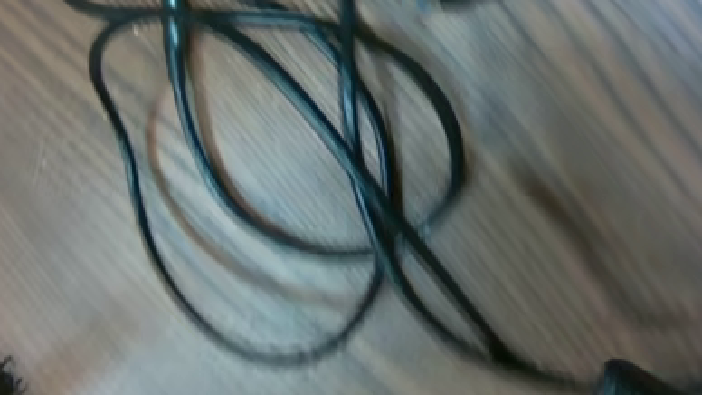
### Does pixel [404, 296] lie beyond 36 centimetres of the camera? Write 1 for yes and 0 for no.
0

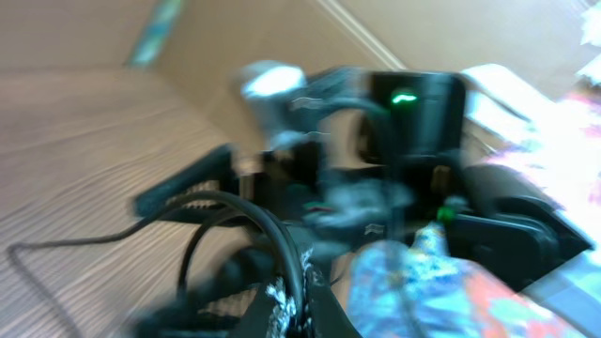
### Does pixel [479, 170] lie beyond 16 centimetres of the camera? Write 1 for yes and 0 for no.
1

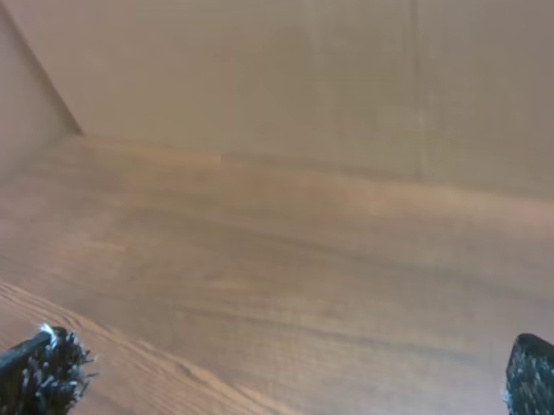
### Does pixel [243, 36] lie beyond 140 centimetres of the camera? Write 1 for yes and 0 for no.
0

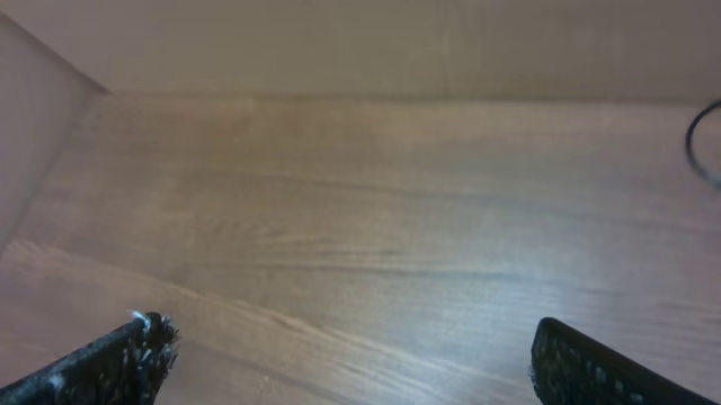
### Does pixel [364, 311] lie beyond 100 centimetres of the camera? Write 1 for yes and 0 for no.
0

